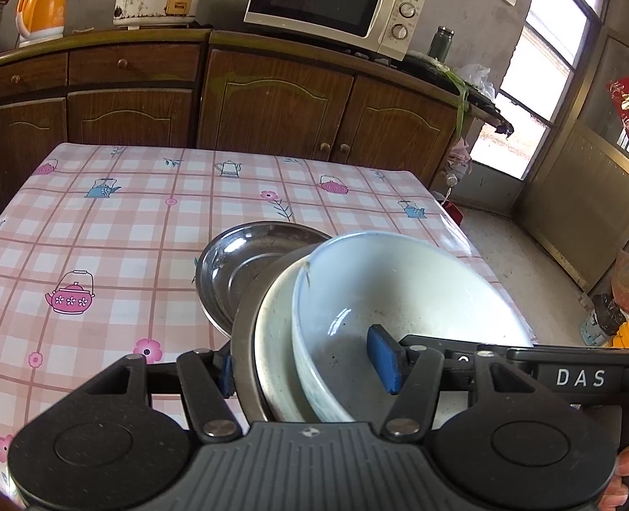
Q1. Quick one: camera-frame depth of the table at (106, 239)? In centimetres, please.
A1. 35.6

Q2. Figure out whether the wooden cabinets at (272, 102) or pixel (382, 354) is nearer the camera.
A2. pixel (382, 354)

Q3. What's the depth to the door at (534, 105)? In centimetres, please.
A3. 154.3

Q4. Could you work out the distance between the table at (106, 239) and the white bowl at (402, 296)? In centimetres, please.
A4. 38.4

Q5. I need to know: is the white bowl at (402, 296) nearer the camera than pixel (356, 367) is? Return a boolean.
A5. False

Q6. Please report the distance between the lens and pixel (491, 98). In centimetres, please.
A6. 103.9

